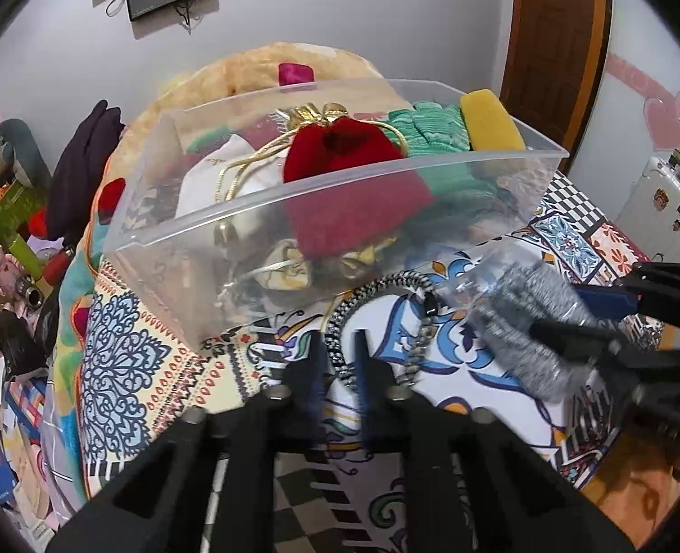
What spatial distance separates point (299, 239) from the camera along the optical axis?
4.08 inches

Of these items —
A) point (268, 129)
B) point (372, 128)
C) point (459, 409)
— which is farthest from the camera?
point (268, 129)

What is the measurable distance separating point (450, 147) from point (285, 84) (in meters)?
0.508

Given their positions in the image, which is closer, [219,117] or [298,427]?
[298,427]

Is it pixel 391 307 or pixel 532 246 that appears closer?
pixel 391 307

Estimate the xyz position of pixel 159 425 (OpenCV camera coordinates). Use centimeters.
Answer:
(-8.8, 7.3, 9.9)

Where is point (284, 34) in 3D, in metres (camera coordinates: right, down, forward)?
(-0.268, -1.162, 0.935)

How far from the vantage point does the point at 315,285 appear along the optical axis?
0.441 ft

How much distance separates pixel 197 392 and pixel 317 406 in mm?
74

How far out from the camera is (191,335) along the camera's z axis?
0.118 m

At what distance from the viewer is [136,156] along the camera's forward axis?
1.347 feet

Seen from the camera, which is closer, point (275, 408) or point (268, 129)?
point (275, 408)

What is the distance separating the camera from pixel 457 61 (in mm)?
1323

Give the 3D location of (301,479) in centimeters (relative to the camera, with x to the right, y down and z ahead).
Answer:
(-1.6, 8.4, 9.1)

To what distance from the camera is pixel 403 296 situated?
147 millimetres

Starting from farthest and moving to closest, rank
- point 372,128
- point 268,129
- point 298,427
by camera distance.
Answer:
point 268,129, point 372,128, point 298,427

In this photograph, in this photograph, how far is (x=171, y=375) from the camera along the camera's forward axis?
4.61 inches

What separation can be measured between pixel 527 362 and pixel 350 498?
0.334 feet

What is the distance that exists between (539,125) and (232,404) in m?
2.183

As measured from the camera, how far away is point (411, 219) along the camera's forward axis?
0.402 ft

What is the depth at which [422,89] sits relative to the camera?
219 mm

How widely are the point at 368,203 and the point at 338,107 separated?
3.27 inches
